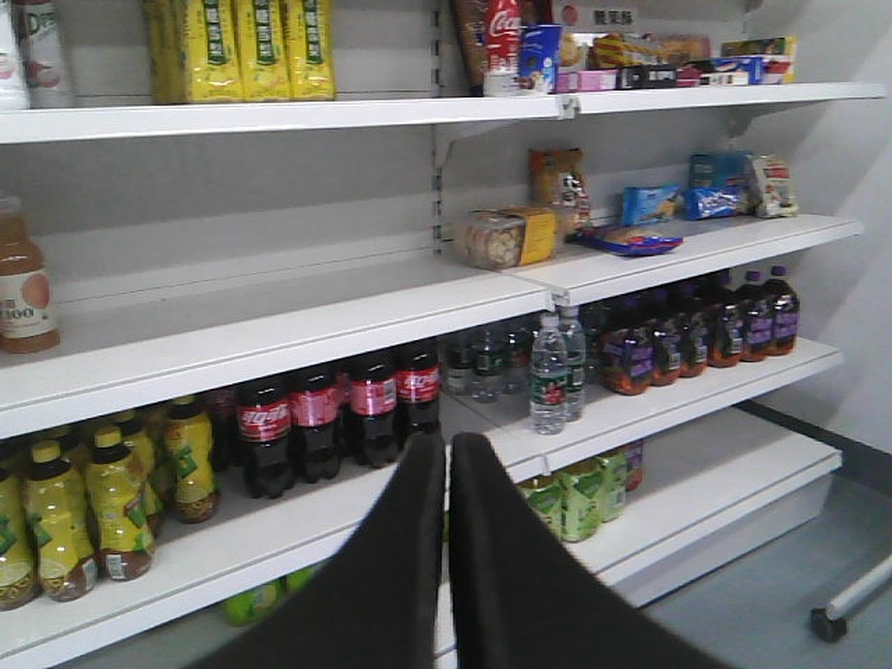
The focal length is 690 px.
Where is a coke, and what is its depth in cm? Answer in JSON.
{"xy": [261, 400], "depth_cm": 102.5}
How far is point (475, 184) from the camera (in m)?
1.39
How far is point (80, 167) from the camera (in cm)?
100.5
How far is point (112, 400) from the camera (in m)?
0.77
